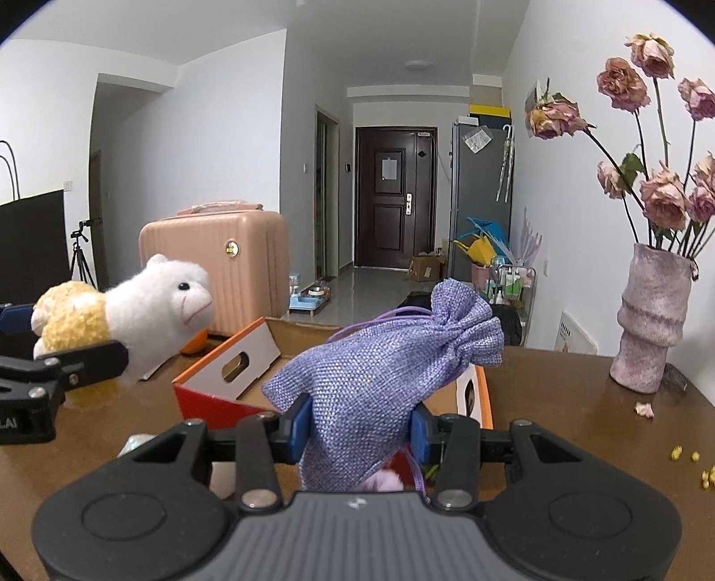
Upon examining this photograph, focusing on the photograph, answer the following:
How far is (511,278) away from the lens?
5.708 feet

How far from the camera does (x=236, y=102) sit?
7.803 ft

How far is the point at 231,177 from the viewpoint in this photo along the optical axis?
8.671 feet

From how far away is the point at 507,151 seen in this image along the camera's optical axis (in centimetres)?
240.7

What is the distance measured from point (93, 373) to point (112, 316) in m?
0.032

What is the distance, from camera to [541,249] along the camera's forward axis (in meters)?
1.712

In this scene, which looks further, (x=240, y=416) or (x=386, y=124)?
(x=386, y=124)

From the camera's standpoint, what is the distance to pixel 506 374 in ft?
1.596

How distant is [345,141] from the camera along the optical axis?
3944mm

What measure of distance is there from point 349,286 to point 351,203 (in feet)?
4.465

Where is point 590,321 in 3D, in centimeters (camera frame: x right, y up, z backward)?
(87.3, 0.7, -103.7)

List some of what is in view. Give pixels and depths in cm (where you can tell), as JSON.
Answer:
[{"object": "tabletop", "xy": [558, 402], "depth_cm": 40.7}, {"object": "orange", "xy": [197, 345]}, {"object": "pink suitcase", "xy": [214, 268]}, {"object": "box", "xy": [251, 370], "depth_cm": 45.1}, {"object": "purple pouch", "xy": [384, 381], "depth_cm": 12.4}]

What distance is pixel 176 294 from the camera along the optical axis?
0.516ft

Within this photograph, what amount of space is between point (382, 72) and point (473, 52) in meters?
1.348

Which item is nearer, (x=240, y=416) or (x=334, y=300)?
(x=240, y=416)

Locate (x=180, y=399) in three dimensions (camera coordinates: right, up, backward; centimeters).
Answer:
(-19.2, -8.2, -31.5)

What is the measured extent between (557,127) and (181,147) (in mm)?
3461

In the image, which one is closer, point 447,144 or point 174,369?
point 174,369
